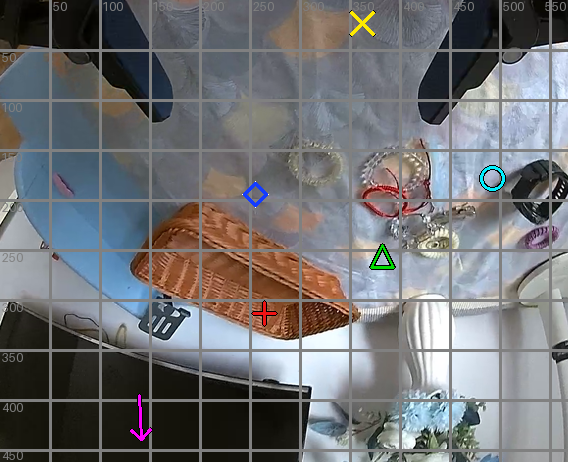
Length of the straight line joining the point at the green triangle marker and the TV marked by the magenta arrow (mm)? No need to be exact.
About 497 mm.
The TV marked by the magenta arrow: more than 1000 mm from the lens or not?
No.
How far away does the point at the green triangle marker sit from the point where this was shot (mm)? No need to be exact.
About 390 mm.
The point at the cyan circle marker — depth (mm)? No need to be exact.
About 255 mm.
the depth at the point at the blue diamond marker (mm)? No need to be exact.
About 328 mm.
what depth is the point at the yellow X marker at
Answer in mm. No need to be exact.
About 170 mm.
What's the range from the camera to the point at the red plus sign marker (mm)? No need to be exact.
About 513 mm.
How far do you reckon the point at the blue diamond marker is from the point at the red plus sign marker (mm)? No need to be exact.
About 259 mm.
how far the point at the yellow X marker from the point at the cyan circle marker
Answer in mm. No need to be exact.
About 200 mm.
